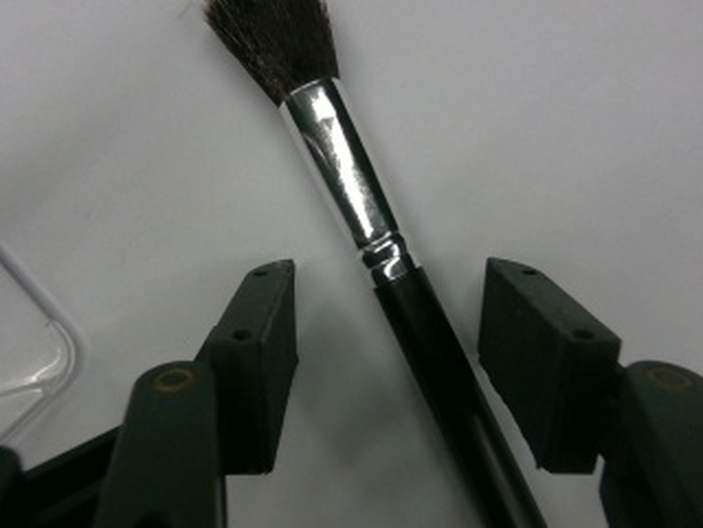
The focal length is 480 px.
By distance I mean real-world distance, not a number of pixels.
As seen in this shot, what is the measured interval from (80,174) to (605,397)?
0.444 feet

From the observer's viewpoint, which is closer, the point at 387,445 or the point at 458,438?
the point at 458,438

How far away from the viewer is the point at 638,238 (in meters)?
0.129

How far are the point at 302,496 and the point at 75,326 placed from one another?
76mm

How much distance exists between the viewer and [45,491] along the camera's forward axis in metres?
0.060

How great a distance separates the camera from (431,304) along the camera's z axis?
0.095 m

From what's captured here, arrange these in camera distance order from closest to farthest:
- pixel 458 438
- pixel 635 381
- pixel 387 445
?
pixel 635 381 → pixel 458 438 → pixel 387 445

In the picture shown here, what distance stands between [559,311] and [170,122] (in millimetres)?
111

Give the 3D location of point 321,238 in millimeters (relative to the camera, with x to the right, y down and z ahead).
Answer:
(-8, -7, 129)

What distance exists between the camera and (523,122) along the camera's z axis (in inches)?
5.18

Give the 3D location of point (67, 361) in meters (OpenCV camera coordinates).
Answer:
(-0.076, 0.026, 0.127)

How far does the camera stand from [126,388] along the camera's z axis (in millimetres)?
127

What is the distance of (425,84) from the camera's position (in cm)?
13.2

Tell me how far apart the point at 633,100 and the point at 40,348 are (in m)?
0.176

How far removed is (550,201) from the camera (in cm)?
13.0

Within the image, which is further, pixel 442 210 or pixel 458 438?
pixel 442 210

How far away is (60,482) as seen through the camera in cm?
6.2

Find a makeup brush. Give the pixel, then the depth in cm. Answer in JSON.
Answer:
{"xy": [370, 221], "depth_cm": 9.5}
